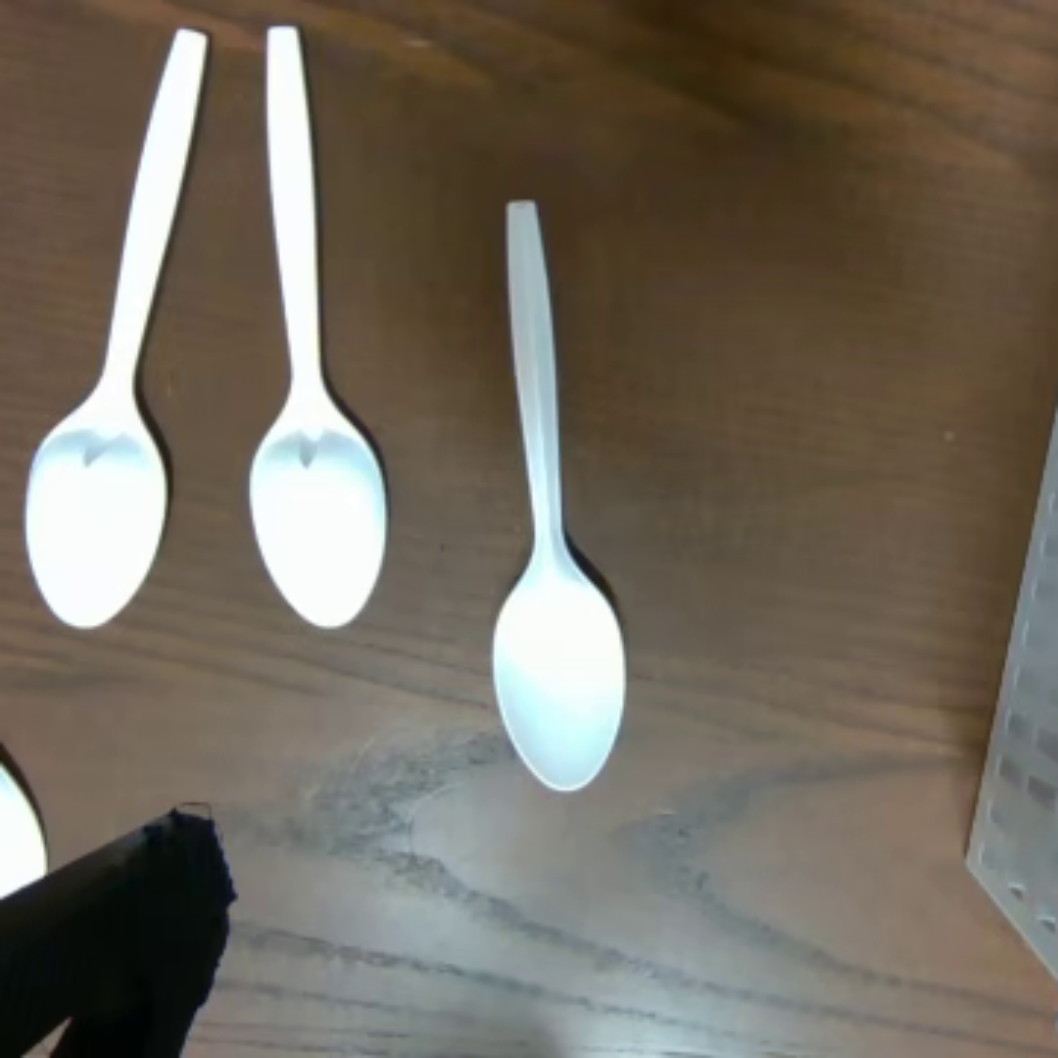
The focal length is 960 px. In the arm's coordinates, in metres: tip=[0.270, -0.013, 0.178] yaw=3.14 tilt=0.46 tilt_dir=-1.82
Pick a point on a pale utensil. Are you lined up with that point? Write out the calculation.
Pale utensil: pixel (559, 674)
Spot straight below the gripper: (585, 637)
Offset right in the image ≈ -0.007 m
Offset up in the image ≈ -0.011 m
Image right, in the arm's axes = (cos(yaw), sin(yaw)) = (cos(3.14), sin(3.14)) = (-1.000, 0.002)
Image up, in the arm's axes = (-sin(yaw), cos(yaw)) = (-0.002, -1.000)
Move = offset right * image right + offset up * image up = -0.007 * (-1.000, 0.002) + (-0.011) * (-0.002, -1.000) = (0.007, 0.011) m
New position = tip + move = (0.270, -0.013) + (0.007, 0.011) = (0.277, -0.002) m
Distance to move = sqrt(0.007^2 + 0.011^2) = 0.013 m
Lined up (within 0.02 m)? 0.013 < 0.02, so yes
